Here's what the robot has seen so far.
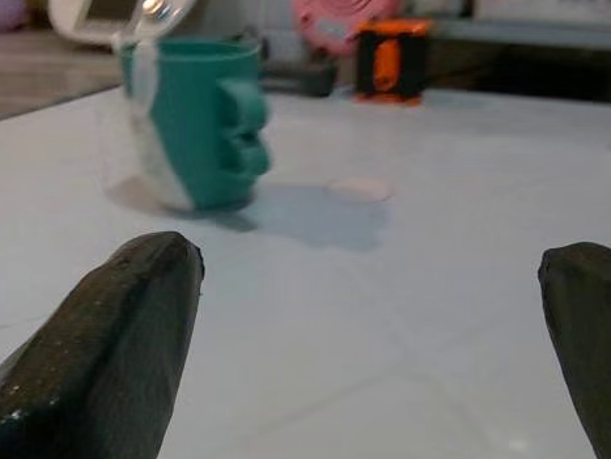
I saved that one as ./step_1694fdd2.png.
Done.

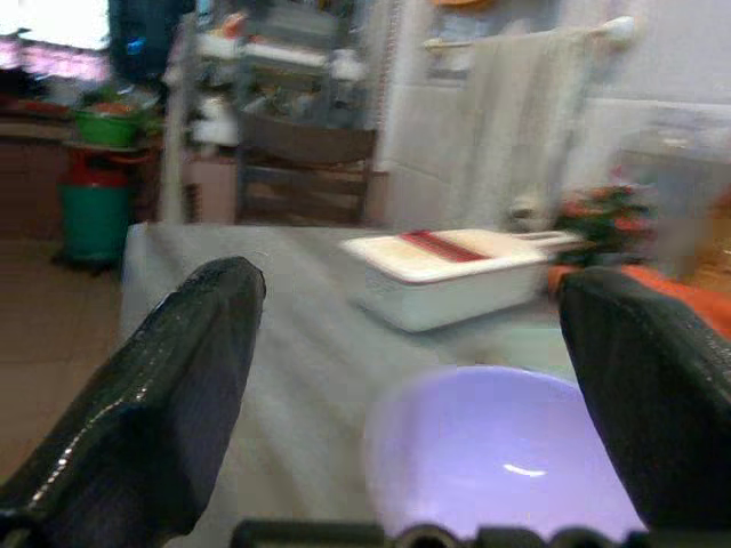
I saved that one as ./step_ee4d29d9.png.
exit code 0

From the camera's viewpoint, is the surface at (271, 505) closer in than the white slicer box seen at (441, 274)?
Yes

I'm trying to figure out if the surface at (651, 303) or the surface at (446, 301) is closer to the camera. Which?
It's the surface at (651, 303).

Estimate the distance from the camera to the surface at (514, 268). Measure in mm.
I'd say 432 millimeters.

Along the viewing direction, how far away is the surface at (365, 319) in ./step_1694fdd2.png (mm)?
237 millimeters or so.

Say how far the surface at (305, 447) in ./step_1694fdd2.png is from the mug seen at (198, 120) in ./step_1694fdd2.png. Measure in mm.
About 194 millimeters.

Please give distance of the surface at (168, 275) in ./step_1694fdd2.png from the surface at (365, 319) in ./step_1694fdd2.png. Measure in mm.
Somewhere around 164 millimeters.

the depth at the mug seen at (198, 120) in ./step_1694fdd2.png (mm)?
Roughly 302 millimeters.

